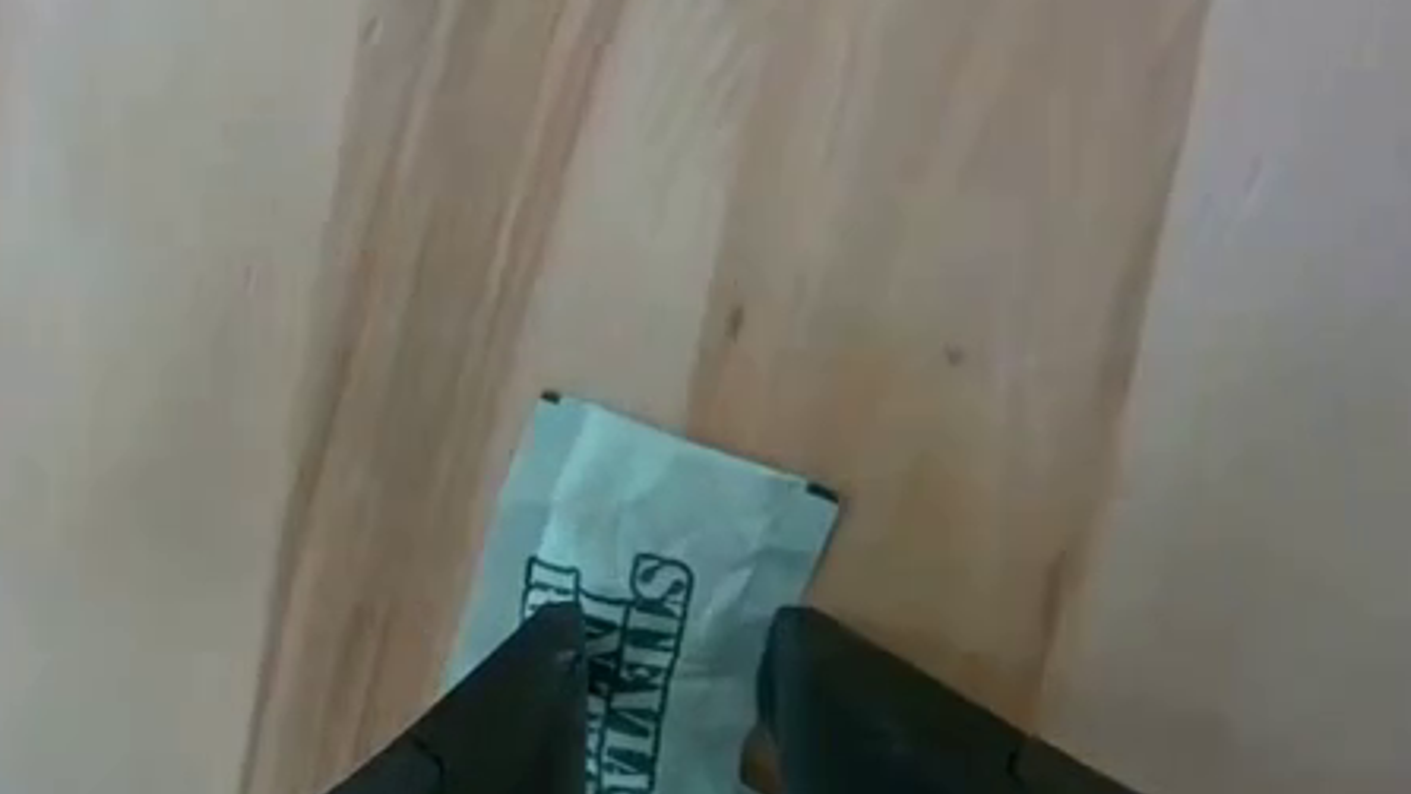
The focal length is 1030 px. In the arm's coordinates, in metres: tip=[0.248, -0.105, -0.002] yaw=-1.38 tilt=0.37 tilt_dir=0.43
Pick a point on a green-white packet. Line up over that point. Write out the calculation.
Green-white packet: at (659, 529)
Spot straight below the gripper: (688, 649)
Offset right in the image ≈ -0.004 m
Offset up in the image ≈ 0.013 m
Image right, in the arm's axes = (cos(yaw), sin(yaw)) = (cos(-1.38), sin(-1.38)) = (0.190, -0.982)
Image up, in the arm's axes = (-sin(yaw), cos(yaw)) = (0.982, 0.190)
Move = offset right × image right + offset up × image up = -0.004 × (0.190, -0.982) + 0.013 × (0.982, 0.190) = (0.012, 0.006) m
New position = tip + move = (0.248, -0.105) + (0.012, 0.006) = (0.260, -0.099) m
Distance to move = √(0.012² + 0.006²) = 0.013 m
Lined up to begin with (within 0.02 m)? 0.013 < 0.02, so yes
